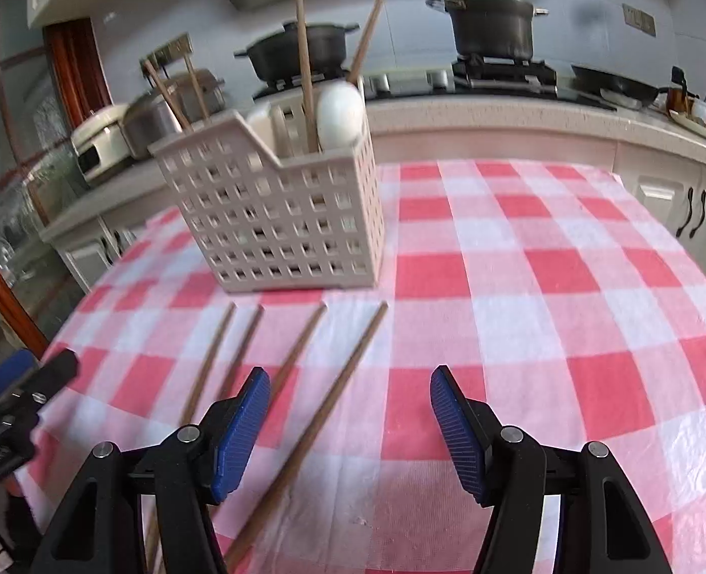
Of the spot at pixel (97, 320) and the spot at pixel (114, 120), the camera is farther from the spot at pixel (114, 120).
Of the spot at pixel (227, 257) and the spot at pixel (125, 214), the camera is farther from the spot at pixel (125, 214).
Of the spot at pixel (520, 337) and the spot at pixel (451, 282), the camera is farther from the spot at pixel (451, 282).
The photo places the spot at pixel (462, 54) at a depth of 52.8 cm.
